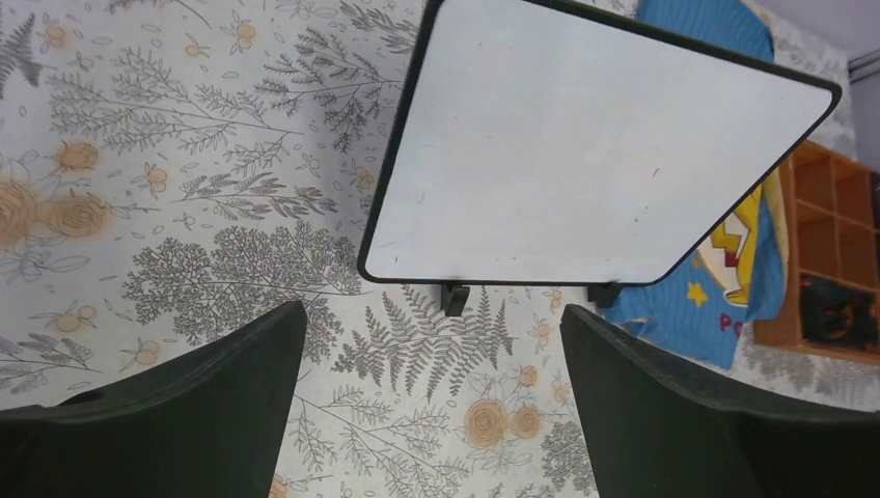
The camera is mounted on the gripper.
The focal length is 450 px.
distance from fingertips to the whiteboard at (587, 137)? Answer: 17.6 cm
